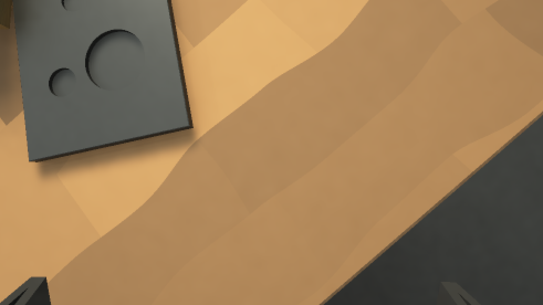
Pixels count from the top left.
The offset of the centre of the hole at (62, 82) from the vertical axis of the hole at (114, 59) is 4cm.
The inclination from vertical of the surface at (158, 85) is 90°.
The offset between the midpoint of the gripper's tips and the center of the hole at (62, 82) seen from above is 17cm.
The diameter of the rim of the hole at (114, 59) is 4cm.
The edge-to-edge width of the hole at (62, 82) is 2cm.
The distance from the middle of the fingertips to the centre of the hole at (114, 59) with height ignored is 15cm.
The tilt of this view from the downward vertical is 6°.
